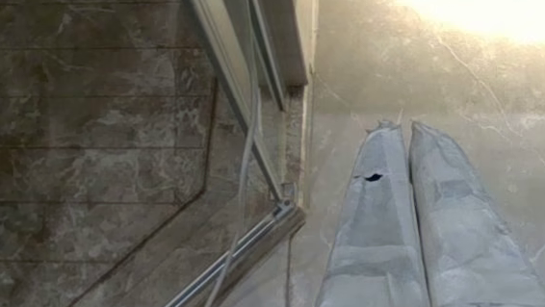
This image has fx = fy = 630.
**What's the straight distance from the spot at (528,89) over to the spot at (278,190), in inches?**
Roughly 14.3 in.

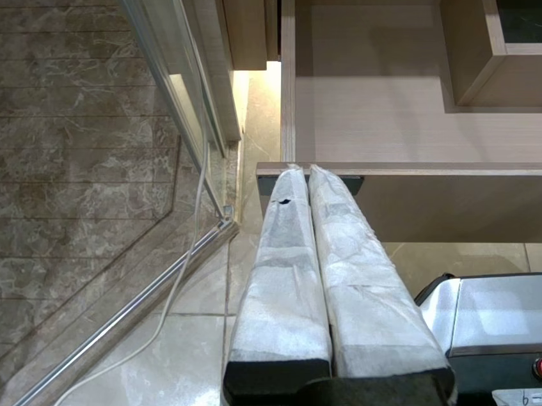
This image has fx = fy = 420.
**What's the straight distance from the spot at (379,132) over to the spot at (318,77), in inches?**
Roughly 4.7 in.

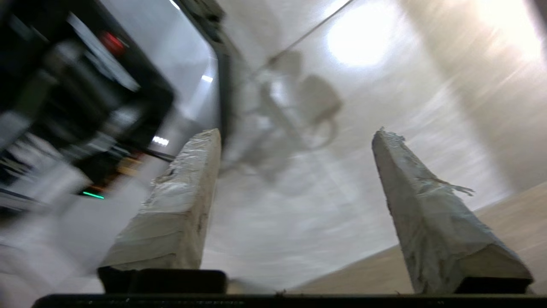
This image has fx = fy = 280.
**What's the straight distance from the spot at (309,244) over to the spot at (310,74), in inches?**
Roughly 15.4 in.

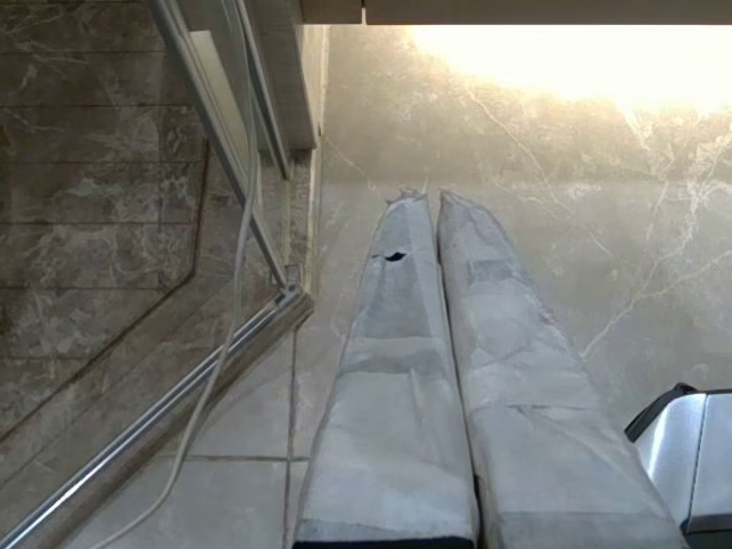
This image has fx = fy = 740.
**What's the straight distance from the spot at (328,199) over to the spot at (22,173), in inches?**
Roughly 13.0 in.

